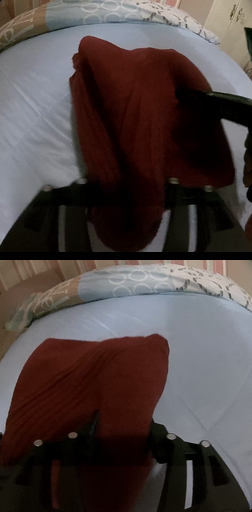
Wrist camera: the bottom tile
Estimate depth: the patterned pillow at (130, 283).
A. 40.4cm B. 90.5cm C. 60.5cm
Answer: A
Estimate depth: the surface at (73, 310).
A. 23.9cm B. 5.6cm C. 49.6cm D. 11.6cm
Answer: C
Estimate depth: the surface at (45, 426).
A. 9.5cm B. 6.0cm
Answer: A
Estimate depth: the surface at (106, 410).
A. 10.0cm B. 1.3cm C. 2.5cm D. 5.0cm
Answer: A
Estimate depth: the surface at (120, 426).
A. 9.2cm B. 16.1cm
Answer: A
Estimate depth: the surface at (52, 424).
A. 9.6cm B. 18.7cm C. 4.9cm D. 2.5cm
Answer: A
